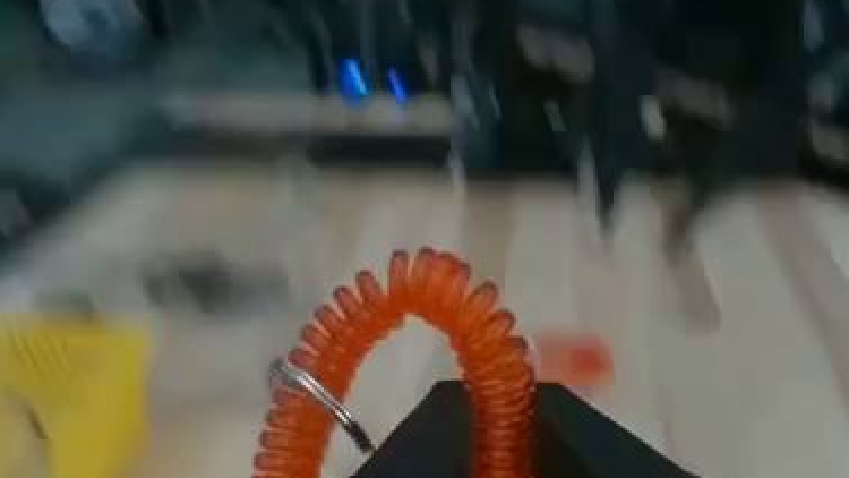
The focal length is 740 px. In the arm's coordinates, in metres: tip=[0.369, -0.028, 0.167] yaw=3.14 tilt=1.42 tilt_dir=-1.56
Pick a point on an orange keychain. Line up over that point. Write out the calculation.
Orange keychain: at (499, 411)
Where the gripper would land: (505, 419)
Gap right in the image ≈ -0.001 m
Gap up in the image ≈ -0.006 m
Image right, in the arm's axes = (cos(yaw), sin(yaw)) = (cos(3.14), sin(3.14)) = (-1.000, 0.002)
Image up, in the arm's axes = (-sin(yaw), cos(yaw)) = (-0.002, -1.000)
Move = gap right · image right + gap up · image up = -0.001 · (-1.000, 0.002) + (-0.006) · (-0.002, -1.000) = (0.001, 0.006) m
New position = tip + move = (0.369, -0.028) + (0.001, 0.006) = (0.370, -0.022) m
Distance to move = √(0.001² + 0.006²) = 0.006 m
Lined up already (within 0.02 m)? 0.006 < 0.02, so yes
